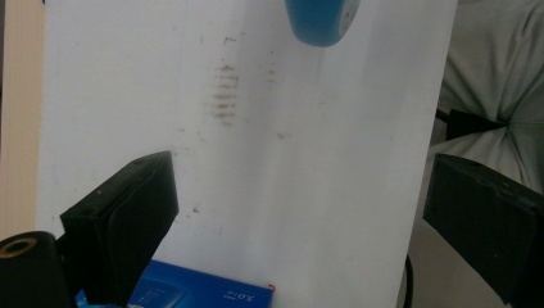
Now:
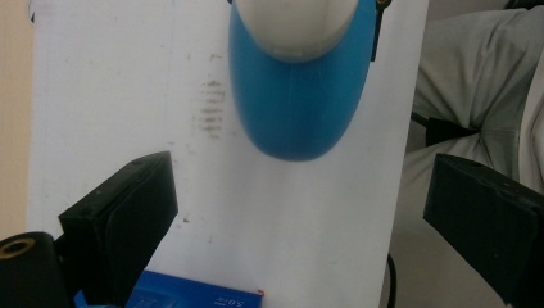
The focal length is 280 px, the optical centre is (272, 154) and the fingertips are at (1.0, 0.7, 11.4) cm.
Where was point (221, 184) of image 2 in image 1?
[232, 173]
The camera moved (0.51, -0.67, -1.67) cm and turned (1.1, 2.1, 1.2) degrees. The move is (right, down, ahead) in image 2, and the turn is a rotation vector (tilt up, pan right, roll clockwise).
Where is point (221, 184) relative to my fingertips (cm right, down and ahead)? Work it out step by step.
Same point in image 1: (232, 173)
Lens distortion: small
Without the rotation = (232, 173) rotated by (-1.1, -2.1, -1.2) degrees = (222, 179)
Parallax in y = 179 - 184 = -5 px, too small to triangulate
Depth by eye: about 35.5 cm
Right of the camera = (x - centre x) * depth / focal length = (221 - 272) * 35.5 / 280 = -6.5 cm
Down from the camera = (y - centre y) * depth / focal length = (184 - 154) * 35.5 / 280 = 3.8 cm
From the fingertips = (right, down, depth) - fingertips = (-6.5, 3.8, 35.5) - (1.0, 0.7, 11.4) = (-7.5, 3.1, 24.1) cm
If I closed now, would that point be between the fingertips? no
